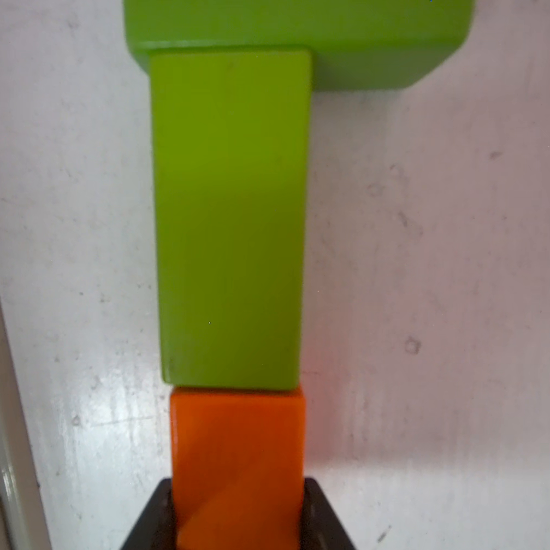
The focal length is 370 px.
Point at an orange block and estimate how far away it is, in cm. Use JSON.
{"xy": [238, 433], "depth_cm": 8.0}
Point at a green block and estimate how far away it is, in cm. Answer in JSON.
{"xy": [229, 218], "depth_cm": 7.4}
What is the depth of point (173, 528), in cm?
8.3
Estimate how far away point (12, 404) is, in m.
0.111
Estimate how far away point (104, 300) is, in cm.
10.6
